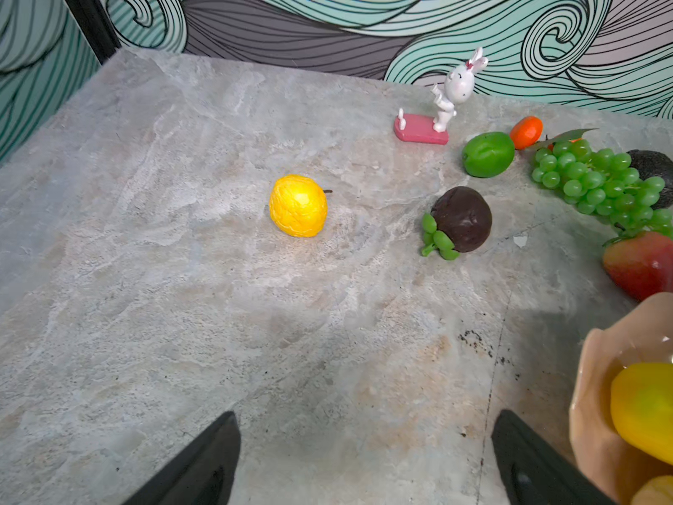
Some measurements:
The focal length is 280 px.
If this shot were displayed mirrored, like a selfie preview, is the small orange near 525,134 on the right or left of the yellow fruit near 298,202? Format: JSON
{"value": "left"}
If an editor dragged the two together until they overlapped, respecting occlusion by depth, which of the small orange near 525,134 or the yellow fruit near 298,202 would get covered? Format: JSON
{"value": "the small orange"}
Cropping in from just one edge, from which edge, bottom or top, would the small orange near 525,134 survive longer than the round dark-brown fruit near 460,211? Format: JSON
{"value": "bottom"}
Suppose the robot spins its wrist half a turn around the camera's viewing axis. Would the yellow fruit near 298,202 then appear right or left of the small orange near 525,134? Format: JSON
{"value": "right"}
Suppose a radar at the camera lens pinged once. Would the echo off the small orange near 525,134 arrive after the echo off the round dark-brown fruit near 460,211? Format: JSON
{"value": "yes"}
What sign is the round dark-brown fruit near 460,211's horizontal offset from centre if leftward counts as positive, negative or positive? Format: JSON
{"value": "negative"}
